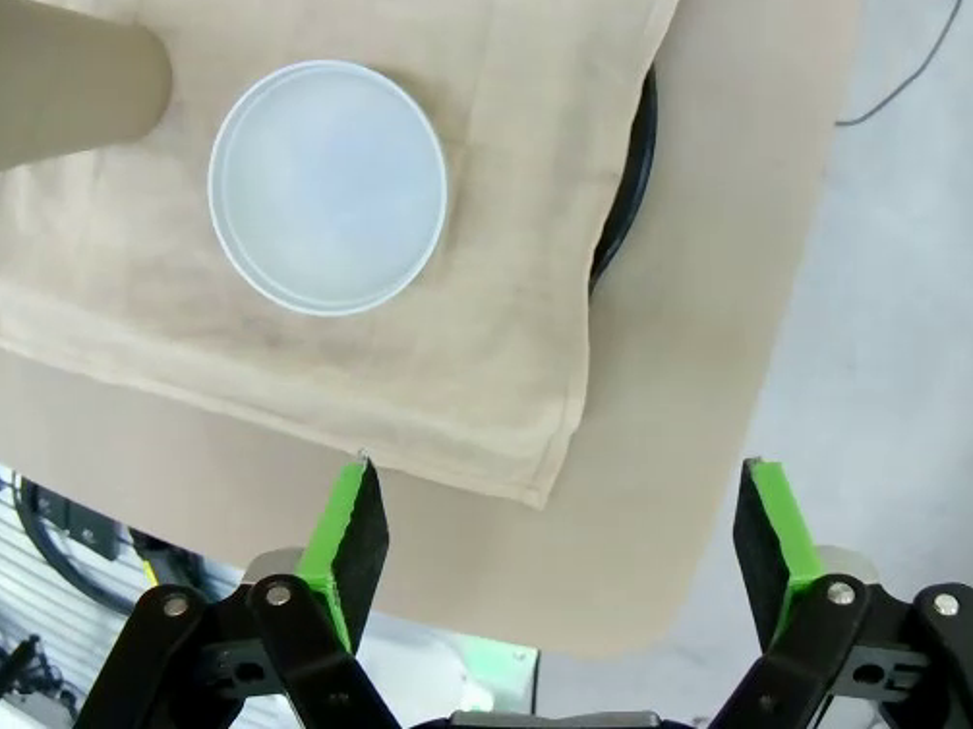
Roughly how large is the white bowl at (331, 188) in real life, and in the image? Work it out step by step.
True size ≈ 12.4 cm
Edges: (327, 60), (327, 316)
Apparent size = 316 - 60 = 256 px
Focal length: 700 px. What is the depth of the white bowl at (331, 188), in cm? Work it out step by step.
Depth = focal length * true size / apparent size = 700 * 12.4 / 256 = 33.9 cm
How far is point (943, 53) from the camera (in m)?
1.152
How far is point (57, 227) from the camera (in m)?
0.357
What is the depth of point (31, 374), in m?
0.389
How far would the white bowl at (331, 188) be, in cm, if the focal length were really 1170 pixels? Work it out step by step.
Depth = focal length * true size / apparent size = 1170 * 12.4 / 256 = 56.7 cm
